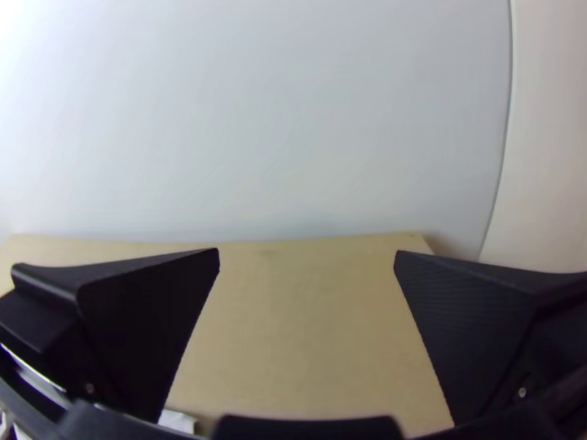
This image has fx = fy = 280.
Where along the depth axis is the surface at [382, 368], counting from the camera? Use a full sentence. -> The distance between the camera and the surface at [382, 368] comes out to 0.298 metres.
The surface at [324, 154] — depth? Use a full sentence. -> In this image, the depth of the surface at [324, 154] is roughly 0.523 metres.
Give the depth of the surface at [517, 111] relative to the camera. Use a full sentence. -> The picture puts the surface at [517, 111] at a depth of 0.478 metres.
For my depth test, please say which of the surface at [188, 355] and the surface at [245, 212] is the farther object. Use a full sentence. -> Of the surface at [188, 355] and the surface at [245, 212], the one farther from the camera is the surface at [245, 212].
Please determine how far apart the surface at [188, 355] and the surface at [530, 154] are. Use a full sentence. -> The vector from the surface at [188, 355] to the surface at [530, 154] has a length of 0.862 metres.
Find the distance between the surface at [517, 111] and the surface at [324, 154]. Use a full sentence. -> The estimated distance from the surface at [324, 154] to the surface at [517, 111] is 0.499 metres.
the depth at the surface at [530, 154]? Use a full sentence. -> The camera sees the surface at [530, 154] at a depth of 0.529 metres.
